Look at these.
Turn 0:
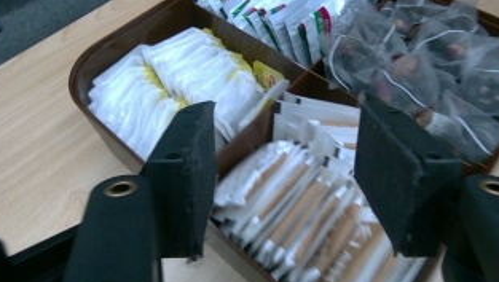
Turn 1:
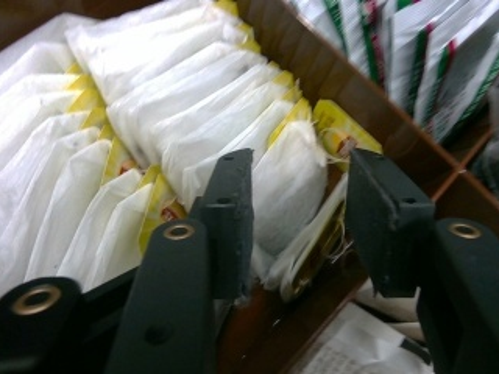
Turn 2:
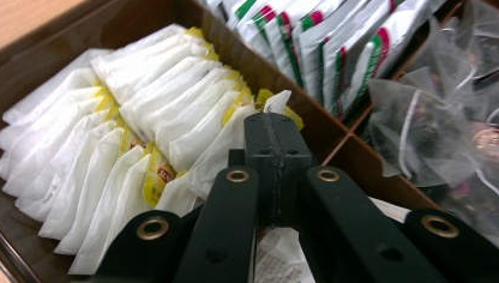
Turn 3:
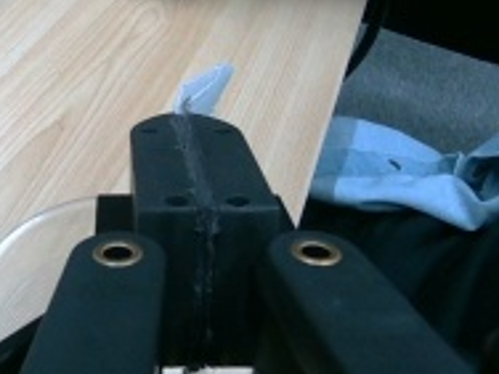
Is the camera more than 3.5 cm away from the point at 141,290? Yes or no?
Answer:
yes
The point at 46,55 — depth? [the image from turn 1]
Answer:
~11.1 cm
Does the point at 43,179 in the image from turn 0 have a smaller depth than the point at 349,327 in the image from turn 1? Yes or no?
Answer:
no
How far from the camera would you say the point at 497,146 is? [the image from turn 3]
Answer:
~36.4 cm
